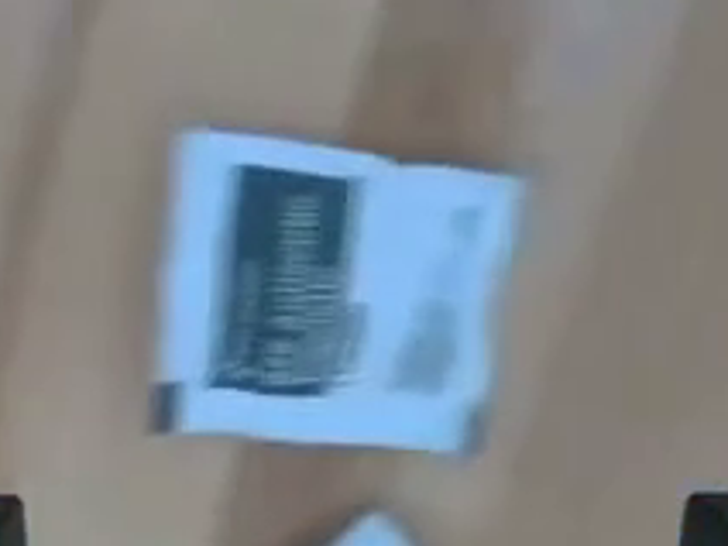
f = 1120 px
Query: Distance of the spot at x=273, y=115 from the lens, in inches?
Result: About 6.7 inches.
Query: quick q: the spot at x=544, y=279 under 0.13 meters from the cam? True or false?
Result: False.
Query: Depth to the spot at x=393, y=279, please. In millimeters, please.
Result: About 178 millimeters.
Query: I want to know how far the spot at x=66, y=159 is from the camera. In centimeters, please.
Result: About 16.7 centimeters.
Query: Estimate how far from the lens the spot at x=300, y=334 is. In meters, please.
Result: About 0.178 meters.
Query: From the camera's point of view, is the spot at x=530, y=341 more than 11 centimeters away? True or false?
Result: True.
